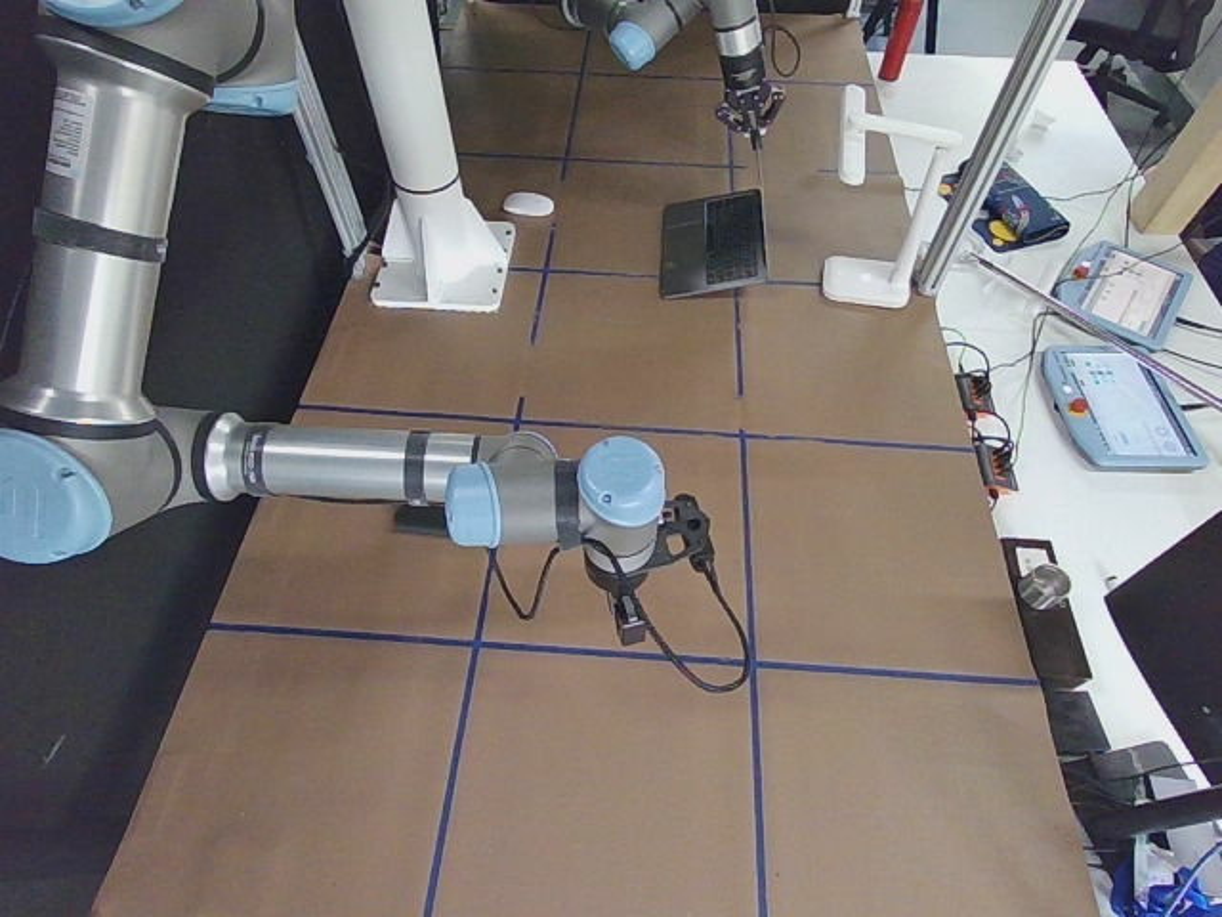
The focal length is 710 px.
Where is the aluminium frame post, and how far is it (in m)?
(1047, 33), 1.020 m
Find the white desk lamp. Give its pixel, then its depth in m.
(852, 281), 1.438 m
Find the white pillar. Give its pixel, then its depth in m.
(394, 41), 1.057 m
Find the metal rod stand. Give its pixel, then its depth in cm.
(1201, 388), 138.7 cm
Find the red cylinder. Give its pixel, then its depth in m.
(898, 50), 2.057 m
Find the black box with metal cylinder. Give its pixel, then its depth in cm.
(1041, 585), 108.5 cm
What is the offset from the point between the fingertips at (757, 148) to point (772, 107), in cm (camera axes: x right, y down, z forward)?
0.9, -3.5, -8.6
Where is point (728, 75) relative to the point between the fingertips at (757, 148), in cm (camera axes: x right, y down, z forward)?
-7.7, -6.8, -13.3
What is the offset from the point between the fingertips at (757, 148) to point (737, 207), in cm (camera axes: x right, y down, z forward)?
0.0, 4.5, 20.0
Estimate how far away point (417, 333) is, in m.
1.380
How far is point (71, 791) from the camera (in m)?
0.913
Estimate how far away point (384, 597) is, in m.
1.064
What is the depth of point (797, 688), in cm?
98.6
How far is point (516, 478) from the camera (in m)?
0.620
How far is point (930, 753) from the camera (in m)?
0.938
